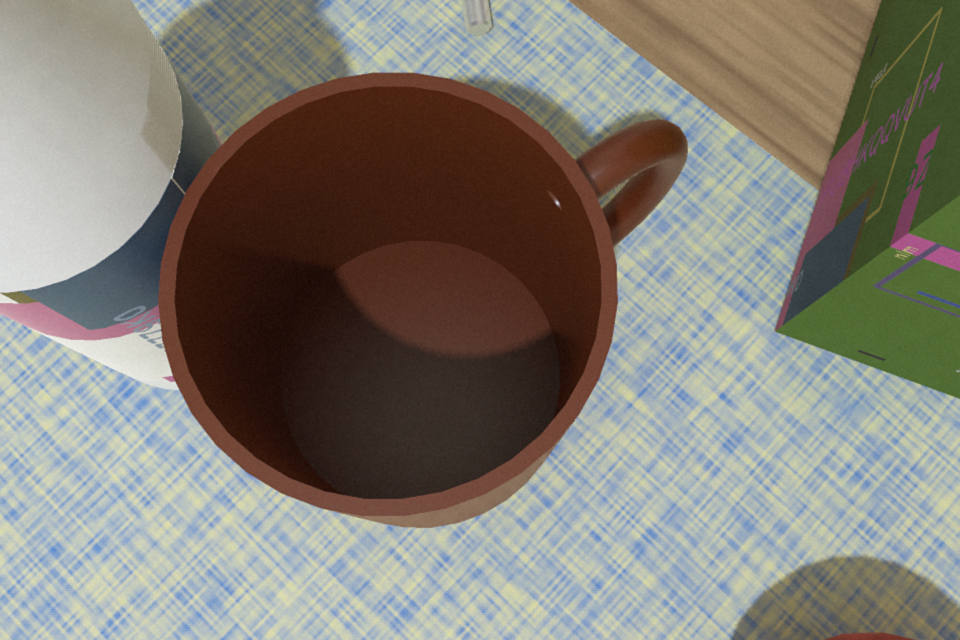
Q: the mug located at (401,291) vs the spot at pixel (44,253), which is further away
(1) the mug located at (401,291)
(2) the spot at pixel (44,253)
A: (1) the mug located at (401,291)
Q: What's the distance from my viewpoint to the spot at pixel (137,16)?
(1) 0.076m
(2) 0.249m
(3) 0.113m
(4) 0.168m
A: (4) 0.168m
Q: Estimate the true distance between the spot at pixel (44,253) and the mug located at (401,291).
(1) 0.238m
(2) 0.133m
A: (2) 0.133m
